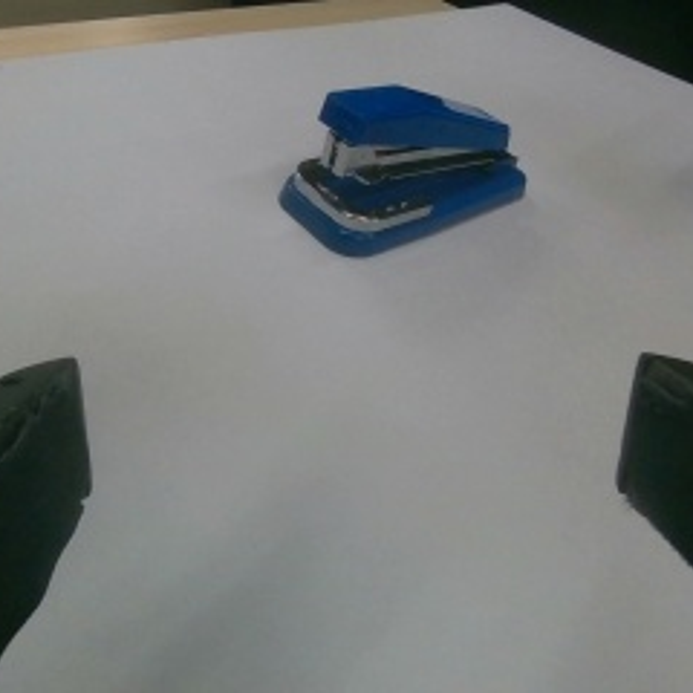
Give your best guess for how wide the stapler at (411, 168) is.
[a] 0.066 meters
[b] 0.044 meters
a

How long is the stapler at (411, 168)?
[a] 0.011 meters
[b] 0.024 meters
[c] 0.052 meters
[d] 0.113 meters
d

